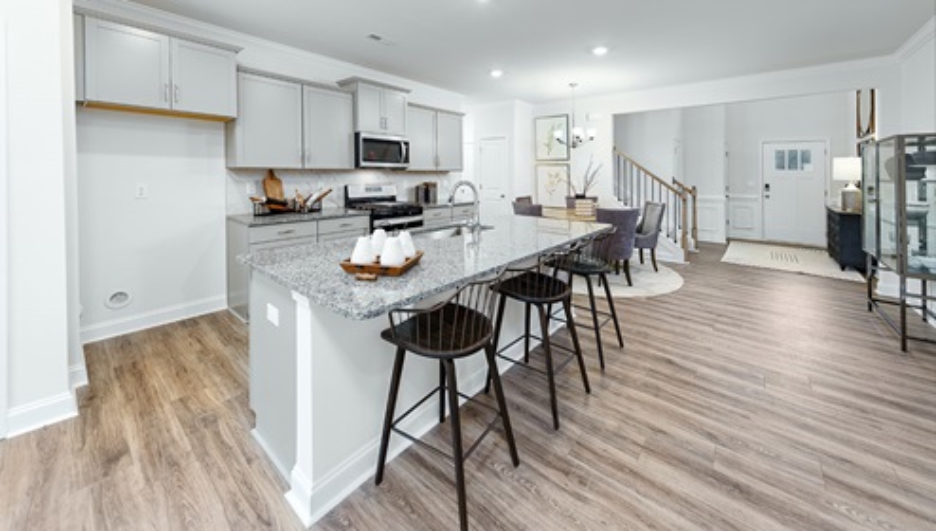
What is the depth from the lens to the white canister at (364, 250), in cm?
183.5
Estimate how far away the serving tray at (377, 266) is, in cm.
183.1
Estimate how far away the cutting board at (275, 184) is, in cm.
427.3
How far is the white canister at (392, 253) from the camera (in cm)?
183.9
